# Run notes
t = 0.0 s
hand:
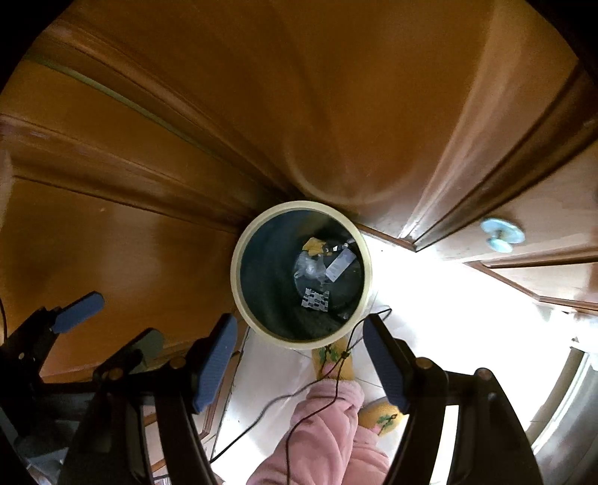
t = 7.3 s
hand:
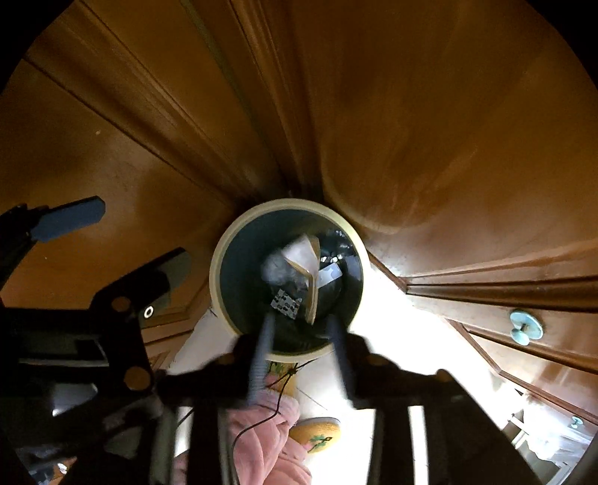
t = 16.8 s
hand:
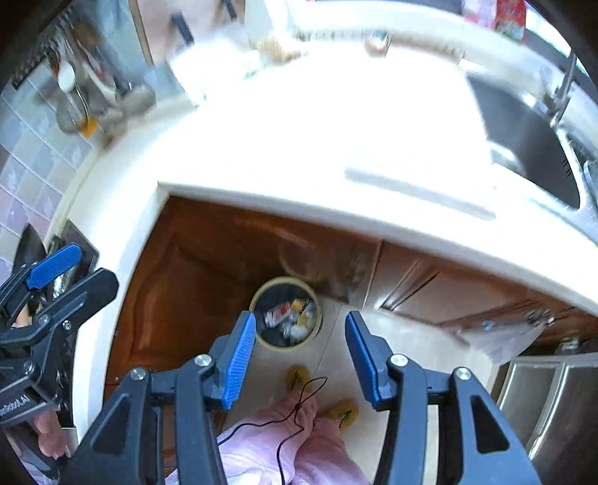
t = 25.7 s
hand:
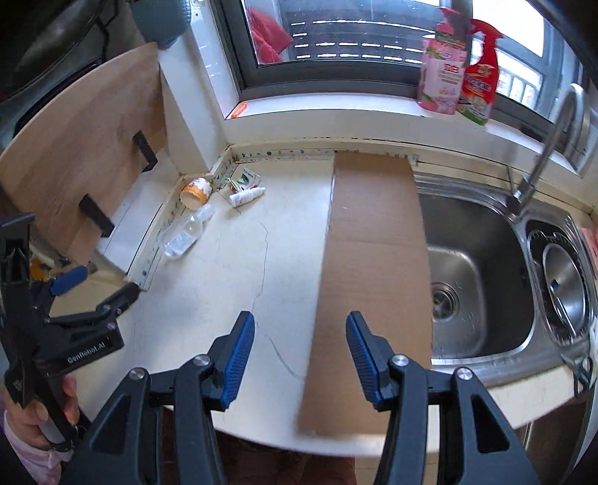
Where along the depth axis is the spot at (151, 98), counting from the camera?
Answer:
9.9 inches.
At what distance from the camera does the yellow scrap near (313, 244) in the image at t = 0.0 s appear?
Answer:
20.9 inches.
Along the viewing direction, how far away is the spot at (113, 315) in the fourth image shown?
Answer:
4.9 inches.
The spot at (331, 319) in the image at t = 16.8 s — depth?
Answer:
34.1 inches.
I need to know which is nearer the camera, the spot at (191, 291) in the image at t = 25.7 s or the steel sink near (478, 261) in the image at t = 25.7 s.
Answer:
The spot at (191, 291) in the image at t = 25.7 s.
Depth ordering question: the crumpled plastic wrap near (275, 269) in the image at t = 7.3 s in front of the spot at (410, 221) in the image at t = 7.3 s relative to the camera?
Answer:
Nope.
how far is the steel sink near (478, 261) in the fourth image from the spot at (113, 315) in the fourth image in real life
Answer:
27.0 inches.
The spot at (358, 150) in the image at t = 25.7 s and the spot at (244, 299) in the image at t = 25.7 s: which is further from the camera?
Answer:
The spot at (358, 150) in the image at t = 25.7 s.
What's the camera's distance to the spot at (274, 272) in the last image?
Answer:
13.4 inches.
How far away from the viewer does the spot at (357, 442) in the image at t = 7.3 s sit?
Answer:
18.6 inches.
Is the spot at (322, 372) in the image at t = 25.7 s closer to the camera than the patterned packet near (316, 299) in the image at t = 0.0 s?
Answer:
Yep.
